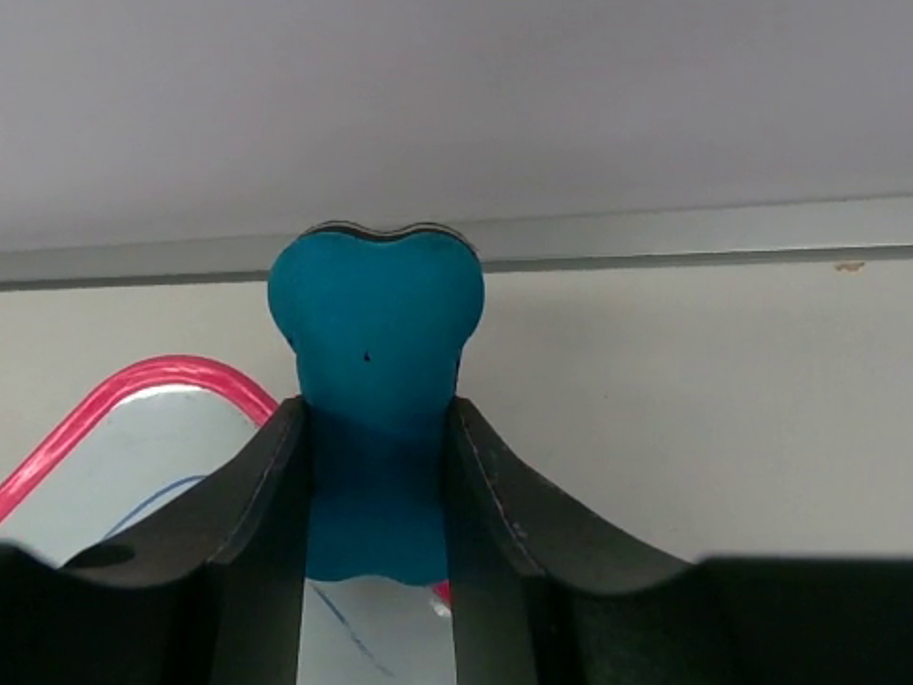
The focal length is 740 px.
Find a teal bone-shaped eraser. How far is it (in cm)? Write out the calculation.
Pixel: (376, 344)
Edge pixels: (369, 577), (376, 232)
Size in pixels = √((376 - 369)² + (577 - 232)²) = 345 px
True size ≈ 7.0 cm
Depth = focal length × true size / size in pixels = 740 × 7.0 / 345 = 15.0 cm
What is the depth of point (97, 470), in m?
0.164
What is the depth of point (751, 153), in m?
0.269
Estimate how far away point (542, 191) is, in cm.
32.4
